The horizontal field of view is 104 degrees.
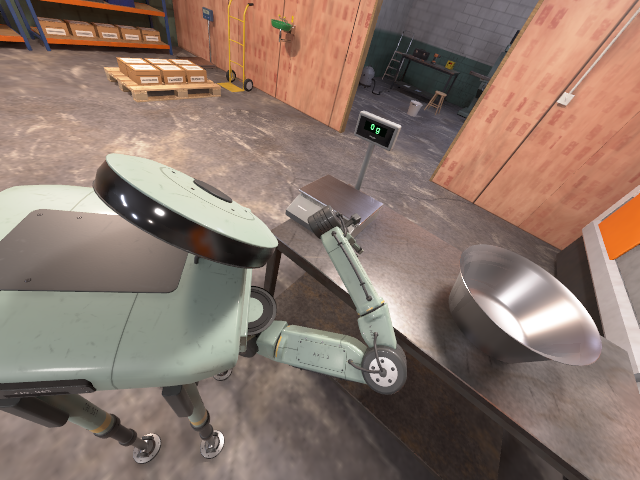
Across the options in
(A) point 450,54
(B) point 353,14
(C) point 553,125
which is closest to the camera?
(C) point 553,125

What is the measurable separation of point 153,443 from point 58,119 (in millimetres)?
3186

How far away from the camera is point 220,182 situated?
7.875 ft

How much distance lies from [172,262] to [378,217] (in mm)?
987

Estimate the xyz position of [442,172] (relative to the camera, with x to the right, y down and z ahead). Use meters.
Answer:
(1.644, -0.906, 3.363)

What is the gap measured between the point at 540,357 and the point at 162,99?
438.0 centimetres

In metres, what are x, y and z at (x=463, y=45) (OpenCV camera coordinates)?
(4.101, -5.559, 7.164)

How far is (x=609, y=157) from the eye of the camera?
7.913ft

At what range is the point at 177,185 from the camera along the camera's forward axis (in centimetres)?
29.9

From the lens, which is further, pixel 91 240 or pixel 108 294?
pixel 91 240

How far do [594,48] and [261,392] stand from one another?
3.732 m

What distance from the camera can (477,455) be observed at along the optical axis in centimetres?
117.2

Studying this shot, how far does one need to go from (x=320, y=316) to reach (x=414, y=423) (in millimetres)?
684

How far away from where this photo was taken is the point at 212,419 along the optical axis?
1.153 meters

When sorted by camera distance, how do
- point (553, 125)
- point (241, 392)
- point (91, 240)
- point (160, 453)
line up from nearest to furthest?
point (91, 240) < point (160, 453) < point (241, 392) < point (553, 125)

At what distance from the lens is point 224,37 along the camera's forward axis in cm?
450.6

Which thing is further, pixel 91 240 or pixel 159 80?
pixel 159 80

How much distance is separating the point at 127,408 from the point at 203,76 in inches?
165.16

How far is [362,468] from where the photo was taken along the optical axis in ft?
3.783

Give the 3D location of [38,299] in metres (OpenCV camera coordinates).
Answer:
(-0.384, 0.081, 0.341)

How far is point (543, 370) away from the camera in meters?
0.835

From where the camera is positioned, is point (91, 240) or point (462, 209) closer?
point (91, 240)

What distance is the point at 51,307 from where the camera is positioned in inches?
13.35
